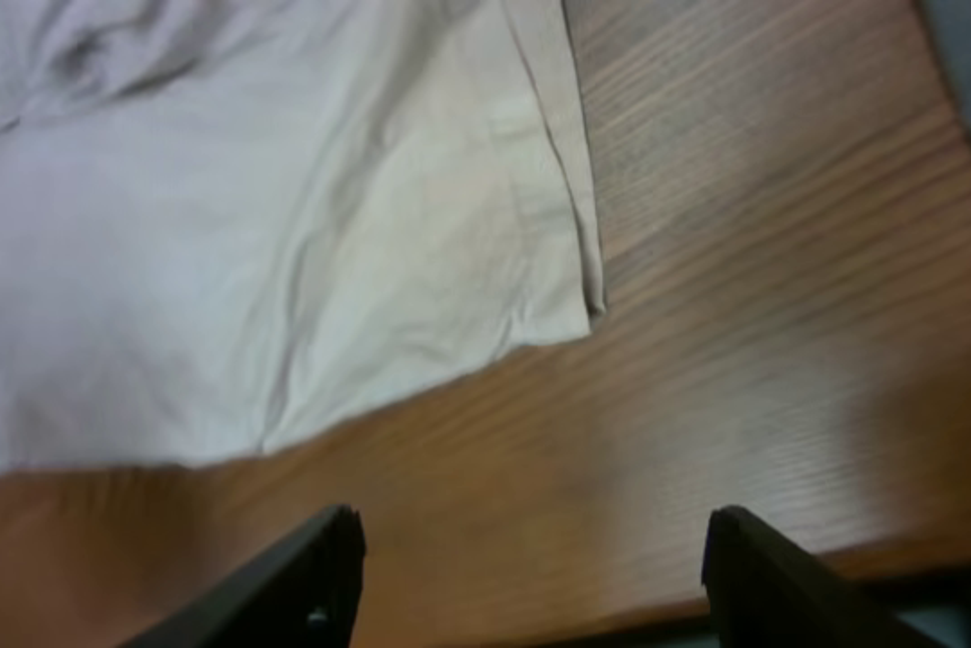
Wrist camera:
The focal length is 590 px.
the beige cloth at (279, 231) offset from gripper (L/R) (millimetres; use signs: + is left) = +144
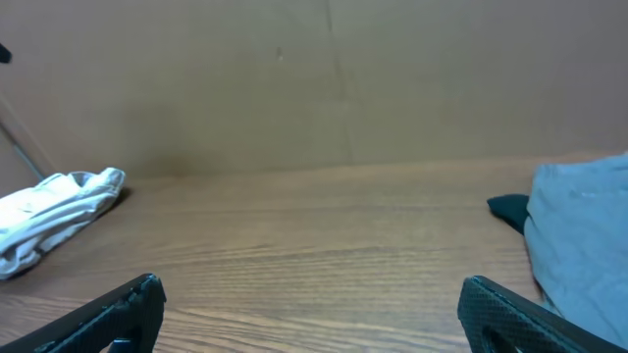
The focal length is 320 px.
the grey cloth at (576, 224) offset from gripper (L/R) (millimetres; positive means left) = -281
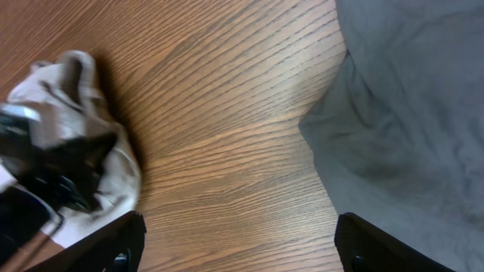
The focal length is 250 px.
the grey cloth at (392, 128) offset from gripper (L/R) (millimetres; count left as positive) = -143
